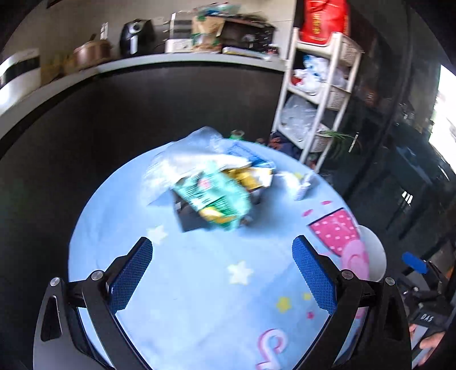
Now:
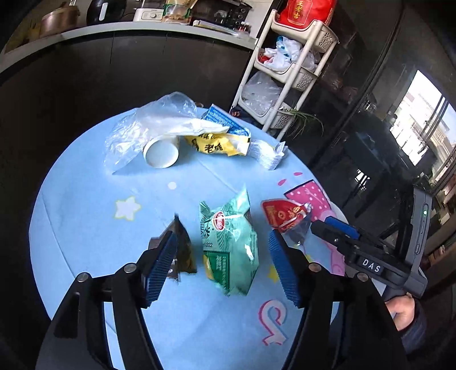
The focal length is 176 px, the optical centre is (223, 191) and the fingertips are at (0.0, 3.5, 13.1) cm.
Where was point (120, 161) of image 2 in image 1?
[152, 194]
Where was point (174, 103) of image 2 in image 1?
[201, 139]
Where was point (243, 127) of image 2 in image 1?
[267, 159]
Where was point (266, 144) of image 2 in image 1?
[292, 175]
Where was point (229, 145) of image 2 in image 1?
[251, 179]
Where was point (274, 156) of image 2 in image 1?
[298, 187]
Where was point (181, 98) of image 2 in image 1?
[208, 134]
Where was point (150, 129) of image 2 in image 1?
[178, 167]
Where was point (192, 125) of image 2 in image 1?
[215, 162]
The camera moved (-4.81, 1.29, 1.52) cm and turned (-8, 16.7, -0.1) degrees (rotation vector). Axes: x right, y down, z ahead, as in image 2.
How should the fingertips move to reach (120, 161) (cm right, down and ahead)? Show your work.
Match in image 1: (152, 194)
Lens distortion: too large to triangulate
Depth ~ 20.8 cm
Right of the camera ~ -14.2 cm
Down from the camera ~ -4.1 cm
From the fingertips = (right, down, depth) - fingertips = (-14.2, -4.1, 20.8) - (0.0, 3.5, 13.1) = (-14.2, -7.6, 7.7) cm
Between the fingers? no
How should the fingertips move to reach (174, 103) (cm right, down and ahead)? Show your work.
Match in image 1: (201, 139)
Lens distortion: too large to triangulate
Depth ~ 27.1 cm
Right of the camera ~ -8.5 cm
Down from the camera ~ -15.4 cm
From the fingertips = (right, down, depth) - fingertips = (-8.5, -15.4, 27.1) - (0.0, 3.5, 13.1) = (-8.5, -18.9, 14.0) cm
Between the fingers? no
